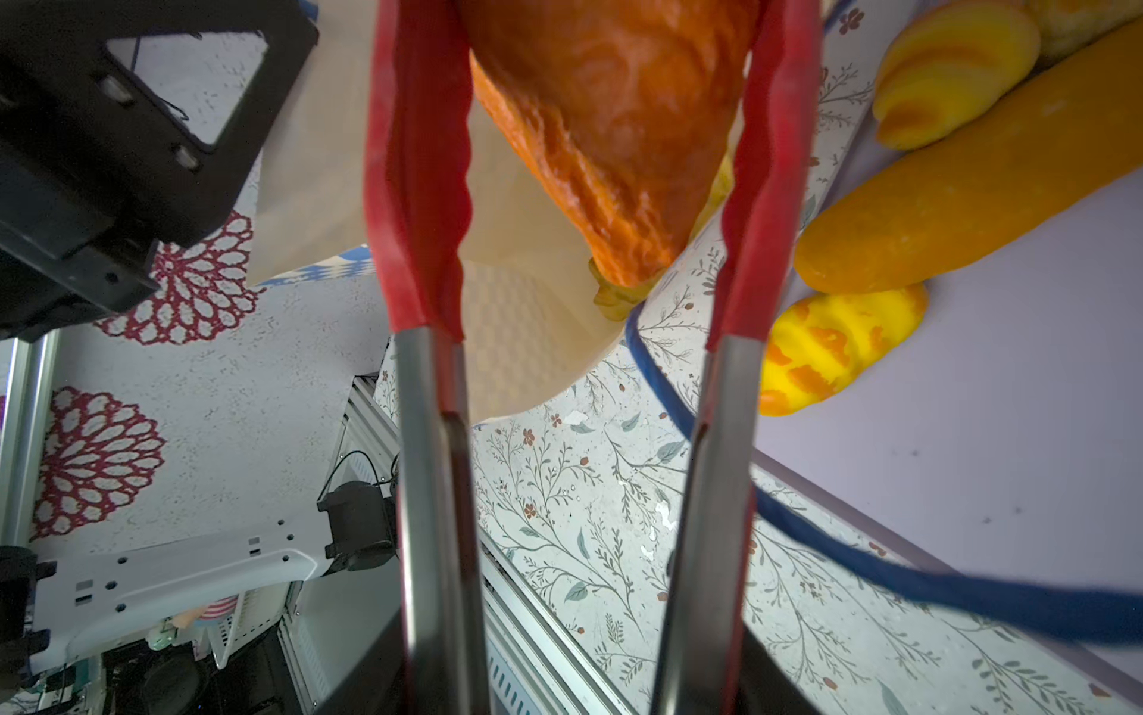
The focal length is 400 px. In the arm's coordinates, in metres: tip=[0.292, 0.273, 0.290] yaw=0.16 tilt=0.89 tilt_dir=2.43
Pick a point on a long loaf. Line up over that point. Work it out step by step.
Long loaf: at (965, 185)
Spot straight below the gripper: (784, 469)
Gap right in the picture ≈ 0.112 m
Gap up in the picture ≈ 0.152 m
Picture right, in the arm's axes = (cos(yaw), sin(yaw)) = (cos(0.16), sin(0.16)) = (0.987, 0.159)
Picture up, in the arm's axes = (-sin(yaw), cos(yaw)) = (-0.159, 0.987)
Move = gap right * picture right + gap up * picture up = 0.112 * (0.987, 0.159) + 0.152 * (-0.159, 0.987) = (0.086, 0.168) m
Goal = tip + move = (0.292, 0.273) + (0.086, 0.168) = (0.378, 0.441) m
Distance to move = sqrt(0.086^2 + 0.168^2) = 0.189 m
Already lined up (within 0.02 m)? 0.189 >= 0.02, so no
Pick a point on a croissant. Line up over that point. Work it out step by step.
Croissant: at (953, 67)
Spot straight below the gripper: (784, 469)
Gap right in the picture ≈ 0.114 m
Gap up in the picture ≈ 0.213 m
Picture right, in the arm's axes = (cos(yaw), sin(yaw)) = (cos(0.16), sin(0.16)) = (0.987, 0.159)
Picture up, in the arm's axes = (-sin(yaw), cos(yaw)) = (-0.159, 0.987)
Move = gap right * picture right + gap up * picture up = 0.114 * (0.987, 0.159) + 0.213 * (-0.159, 0.987) = (0.079, 0.228) m
Goal = tip + move = (0.292, 0.273) + (0.079, 0.228) = (0.371, 0.501) m
Distance to move = sqrt(0.079^2 + 0.228^2) = 0.241 m
Already lined up (within 0.02 m)? 0.241 >= 0.02, so no
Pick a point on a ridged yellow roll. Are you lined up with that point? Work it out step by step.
Ridged yellow roll: at (829, 346)
Spot straight below the gripper: (784, 469)
Gap right in the picture ≈ 0.040 m
Gap up in the picture ≈ 0.079 m
Picture right, in the arm's axes = (cos(yaw), sin(yaw)) = (cos(0.16), sin(0.16)) = (0.987, 0.159)
Picture up, in the arm's axes = (-sin(yaw), cos(yaw)) = (-0.159, 0.987)
Move = gap right * picture right + gap up * picture up = 0.040 * (0.987, 0.159) + 0.079 * (-0.159, 0.987) = (0.027, 0.084) m
Goal = tip + move = (0.292, 0.273) + (0.027, 0.084) = (0.319, 0.357) m
Distance to move = sqrt(0.027^2 + 0.084^2) = 0.088 m
Lined up (within 0.02 m)? 0.088 >= 0.02, so no
